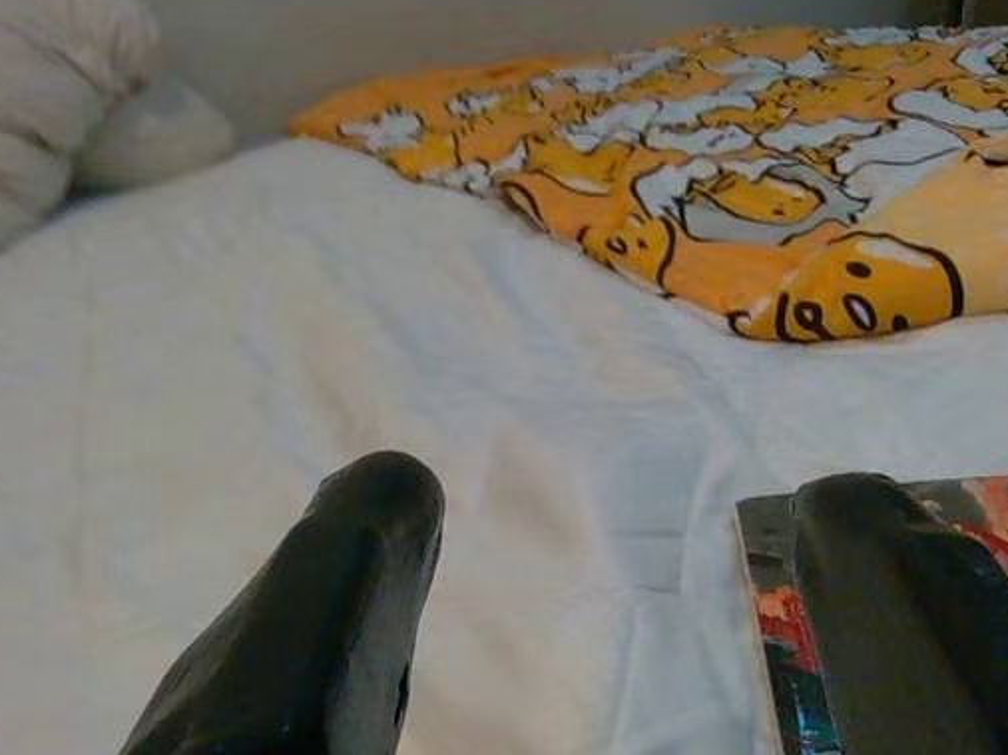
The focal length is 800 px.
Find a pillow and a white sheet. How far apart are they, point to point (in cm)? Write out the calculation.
Pillow: at (166, 132), depth ≈ 95.6 cm
White sheet: at (138, 389), depth ≈ 50.8 cm
Difference in the image plane ≈ 38.9 cm
Depth difference = 95.6 - 50.8 = 44.8 cm
Straight-line distance = √(difference in the image plane² + depth difference²) = √(38.9² + 44.8²) = 59.3 cm
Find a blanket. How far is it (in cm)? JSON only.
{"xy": [803, 182], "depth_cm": 63.7}
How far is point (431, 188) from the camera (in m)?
0.787
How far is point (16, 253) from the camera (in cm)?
80.7
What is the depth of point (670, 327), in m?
0.480
